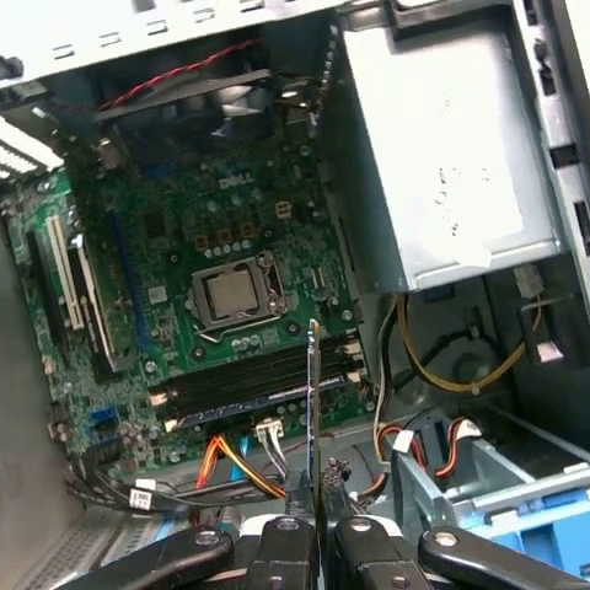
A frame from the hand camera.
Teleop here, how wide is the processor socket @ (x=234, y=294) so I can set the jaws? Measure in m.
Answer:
about 0.067 metres
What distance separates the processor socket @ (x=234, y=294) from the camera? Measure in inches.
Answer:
about 14.6 inches
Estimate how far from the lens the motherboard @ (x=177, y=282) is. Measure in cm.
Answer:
about 37.6 centimetres
